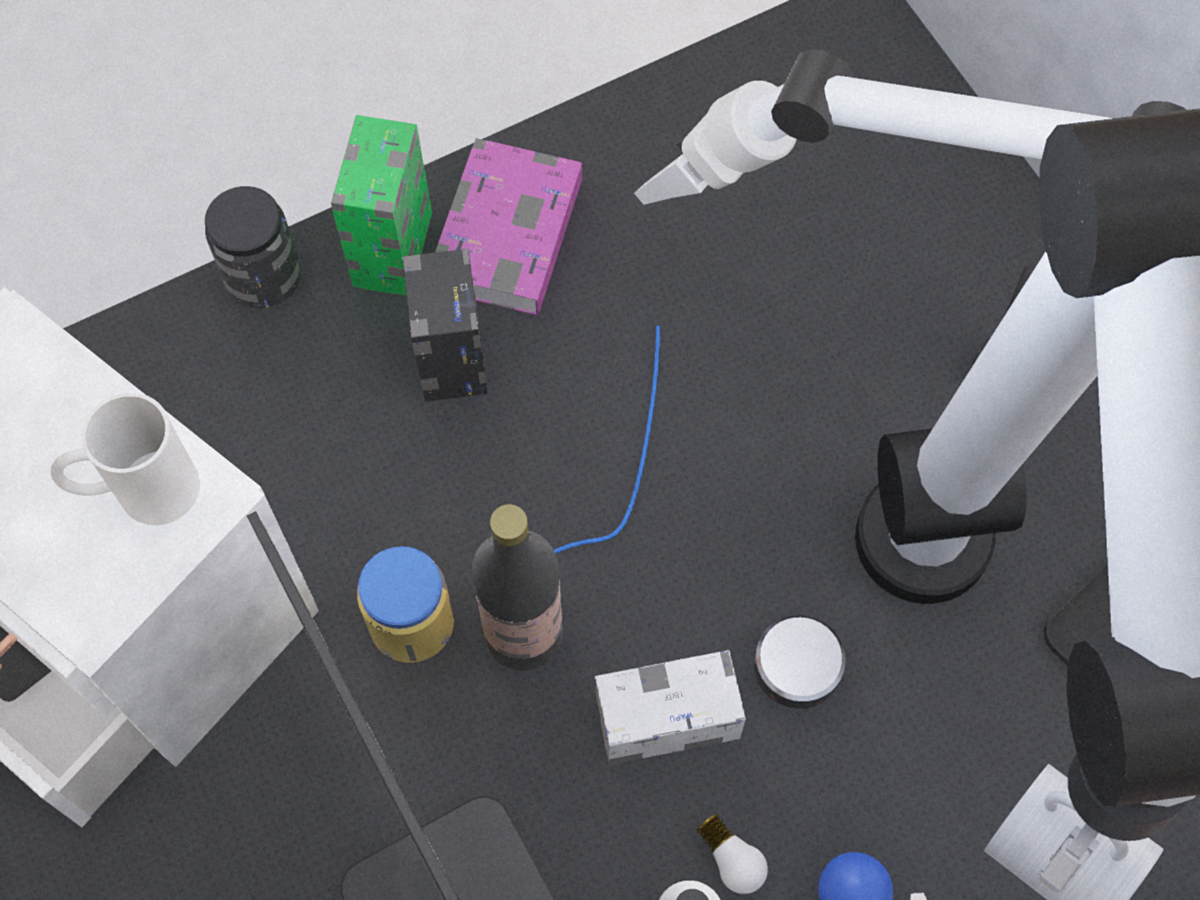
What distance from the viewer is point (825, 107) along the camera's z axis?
1.504m

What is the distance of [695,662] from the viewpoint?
1613 mm

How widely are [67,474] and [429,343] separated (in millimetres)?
387

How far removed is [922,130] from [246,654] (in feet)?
2.530

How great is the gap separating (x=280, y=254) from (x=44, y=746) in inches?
20.99

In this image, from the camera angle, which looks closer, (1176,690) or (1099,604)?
(1176,690)

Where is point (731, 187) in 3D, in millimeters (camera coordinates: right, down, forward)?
(144, -286, 1904)

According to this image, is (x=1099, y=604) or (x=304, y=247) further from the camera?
(x=304, y=247)

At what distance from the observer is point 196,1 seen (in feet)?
9.935

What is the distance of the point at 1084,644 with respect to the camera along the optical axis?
1.069 metres

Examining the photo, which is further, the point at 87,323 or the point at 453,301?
the point at 87,323

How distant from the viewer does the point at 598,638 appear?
5.576 ft

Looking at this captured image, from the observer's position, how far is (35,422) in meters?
1.460

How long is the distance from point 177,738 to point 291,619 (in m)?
0.152

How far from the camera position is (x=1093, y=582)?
1719mm

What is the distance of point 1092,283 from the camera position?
3.290 ft

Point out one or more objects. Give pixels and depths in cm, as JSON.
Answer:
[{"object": "can", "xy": [799, 661], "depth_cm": 165.4}]

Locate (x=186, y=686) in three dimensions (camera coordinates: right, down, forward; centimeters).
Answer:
(-36.7, 21.0, 154.8)
